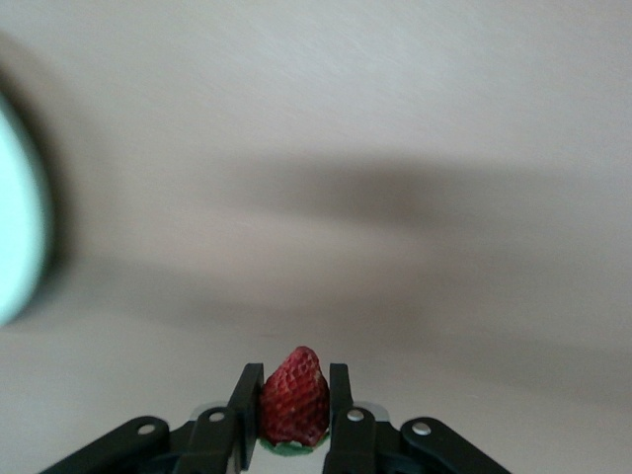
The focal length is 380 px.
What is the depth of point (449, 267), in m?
0.21
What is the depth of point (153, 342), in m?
0.25
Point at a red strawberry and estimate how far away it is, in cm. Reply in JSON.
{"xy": [293, 407], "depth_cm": 13.4}
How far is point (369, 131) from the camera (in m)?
0.19
